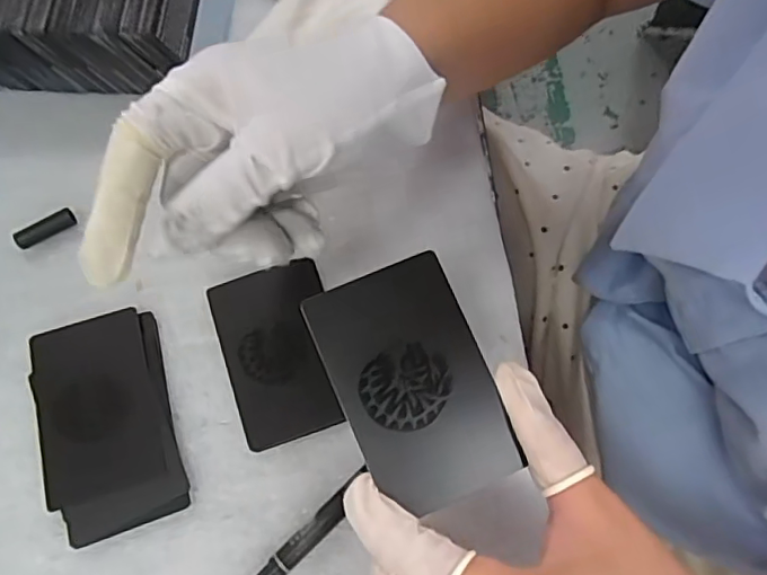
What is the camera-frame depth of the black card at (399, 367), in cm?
22.6
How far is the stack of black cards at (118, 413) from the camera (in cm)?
29.3
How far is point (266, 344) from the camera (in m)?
0.301
